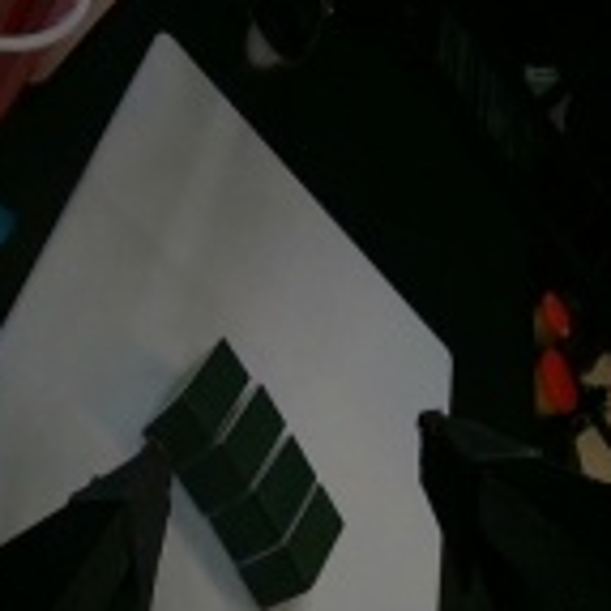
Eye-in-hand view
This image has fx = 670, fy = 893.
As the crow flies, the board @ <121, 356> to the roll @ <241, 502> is 0.079 m.
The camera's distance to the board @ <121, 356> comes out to 0.322 m.
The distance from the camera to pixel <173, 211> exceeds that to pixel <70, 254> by 0.054 m.
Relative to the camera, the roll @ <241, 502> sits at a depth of 0.305 m.
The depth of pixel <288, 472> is 0.317 m.
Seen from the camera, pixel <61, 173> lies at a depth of 0.337 m.
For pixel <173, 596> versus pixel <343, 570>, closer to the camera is pixel <173, 596>.
